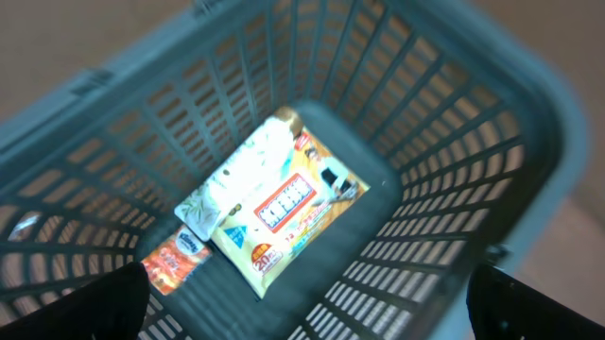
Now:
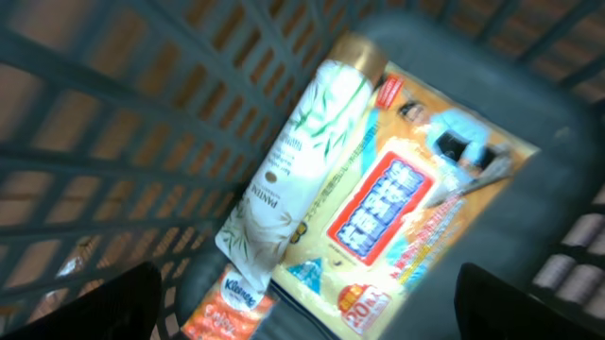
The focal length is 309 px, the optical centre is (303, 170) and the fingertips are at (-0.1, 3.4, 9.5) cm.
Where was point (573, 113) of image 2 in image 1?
[389, 173]
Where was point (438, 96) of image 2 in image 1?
[326, 149]
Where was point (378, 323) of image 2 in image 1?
[274, 270]
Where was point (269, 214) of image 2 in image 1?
[220, 193]
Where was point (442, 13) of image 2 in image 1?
[336, 108]
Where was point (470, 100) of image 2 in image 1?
[341, 154]
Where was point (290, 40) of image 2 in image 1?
[256, 101]
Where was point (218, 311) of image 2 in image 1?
[170, 253]
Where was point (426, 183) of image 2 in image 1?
[313, 193]
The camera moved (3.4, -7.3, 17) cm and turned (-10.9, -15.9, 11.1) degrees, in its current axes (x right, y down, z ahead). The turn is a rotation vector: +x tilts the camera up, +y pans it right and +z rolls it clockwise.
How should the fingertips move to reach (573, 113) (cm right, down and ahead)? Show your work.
In image 1: (389, 173)
Lens distortion: small
With the camera's turn undone = (389, 173) rotated by (10.9, 15.9, -11.1) degrees = (488, 81)
Shift in x = 488 - 573 = -85 px
Pixels from centre = 488 - 303 = 185 px
Depth = (focal length * move right - pixels from centre * move ahead) / shift = (309 * 3.4 - 185 * 17) / (-85) = (1050.6 - 3145) / (-85) = -2094.4 / (-85) = 24.6 cm
Right of the camera ≈ 21.9 cm
Down from the camera ≈ -4.6 cm
Offset = (right, down, depth) - fingertips = (21.9, -4.6, 24.6) - (-0.1, 3.4, 9.5) = (22.0, -8.0, 15.1) cm
Would closing now pinch that exact spot? no
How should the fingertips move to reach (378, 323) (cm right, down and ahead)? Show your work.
In image 1: (274, 270)
Lens distortion: small
With the camera's turn undone = (274, 270) rotated by (10.9, 15.9, -11.1) degrees = (374, 205)
Shift in y = 205 - 323 = -118 px
Pixels from centre = 205 - 170 = 35 px
Depth = (focal length * move down - pixels from centre * move ahead) / shift = (309 * (-7.3) - 35 * 17) / (-118) = (-2255.7 - 595) / (-118) = -2850.7 / (-118) = 24.2 cm
Right of the camera ≈ 6.0 cm
Down from the camera ≈ 12.1 cm
Offset = (right, down, depth) - fingertips = (6.0, 12.1, 24.2) - (-0.1, 3.4, 9.5) = (6.1, 8.7, 14.7) cm
Would closing now pinch that exact spot? no
